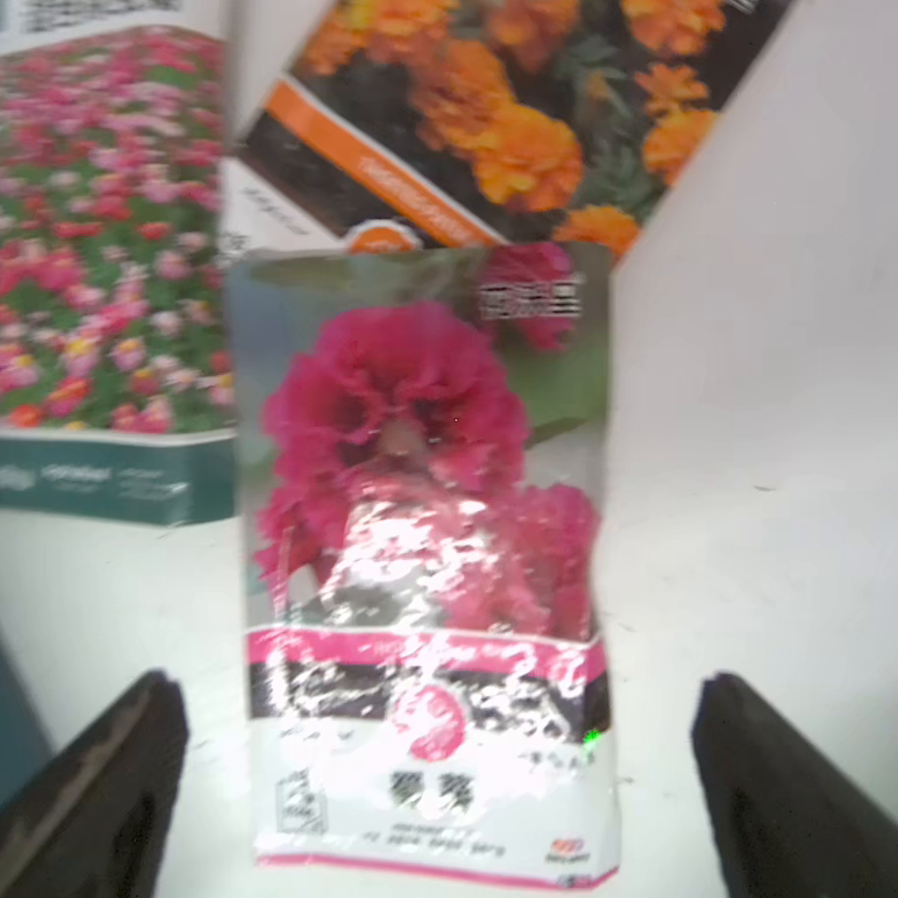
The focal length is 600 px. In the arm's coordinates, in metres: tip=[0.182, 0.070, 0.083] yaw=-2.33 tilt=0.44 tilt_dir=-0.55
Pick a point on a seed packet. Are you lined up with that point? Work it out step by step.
Seed packet: pixel (428, 530)
Going straight down, the gripper lands at: (450, 545)
Offset right in the picture ≈ -0.006 m
Offset up in the picture ≈ 0.004 m
Picture right, in the arm's axes = (cos(yaw), sin(yaw)) = (cos(-2.33), sin(-2.33)) = (-0.688, -0.725)
Picture up, in the arm's axes = (-sin(yaw), cos(yaw)) = (0.725, -0.688)
Move = offset right × picture right + offset up × picture up = -0.006 × (-0.688, -0.725) + 0.004 × (0.725, -0.688) = (0.007, 0.002) m
Goal = tip + move = (0.182, 0.070) + (0.007, 0.002) = (0.189, 0.072) m
Distance to move = √(0.007² + 0.002²) = 0.007 m
Lined up (within 0.02 m)? 0.007 < 0.02, so yes
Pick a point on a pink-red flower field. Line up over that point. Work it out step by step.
Pink-red flower field: pixel (78, 235)
Going straight down, the gripper lands at: (450, 545)
Offset right in the picture ≈ -0.109 m
Offset up in the picture ≈ 0.083 m
Picture right, in the arm's axes = (cos(yaw), sin(yaw)) = (cos(-2.33), sin(-2.33)) = (-0.688, -0.725)
Picture up, in the arm's axes = (-sin(yaw), cos(yaw)) = (0.725, -0.688)
Move = offset right × picture right + offset up × picture up = -0.109 × (-0.688, -0.725) + 0.083 × (0.725, -0.688) = (0.135, 0.022) m
Goal = tip + move = (0.182, 0.070) + (0.135, 0.022) = (0.317, 0.092) m
Distance to move = √(0.135² + 0.022²) = 0.137 m
Already lined up (within 0.02 m)? 0.137 ≥ 0.02, so no
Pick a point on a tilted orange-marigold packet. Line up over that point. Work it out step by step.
Tilted orange-marigold packet: pixel (529, 51)
Going straight down, the gripper lands at: (450, 545)
Offset right in the picture ≈ 0.020 m
Offset up in the picture ≈ 0.130 m
Picture right, in the arm's axes = (cos(yaw), sin(yaw)) = (cos(-2.33), sin(-2.33)) = (-0.688, -0.725)
Picture up, in the arm's axes = (-sin(yaw), cos(yaw)) = (0.725, -0.688)
Move = offset right × picture right + offset up × picture up = 0.020 × (-0.688, -0.725) + 0.130 × (0.725, -0.688) = (0.080, -0.104) m
Goal = tip + move = (0.182, 0.070) + (0.080, -0.104) = (0.262, -0.034) m
Distance to move = √(0.080² + (-0.104)²) = 0.131 m
Already lined up (within 0.02 m)? 0.131 ≥ 0.02, so no
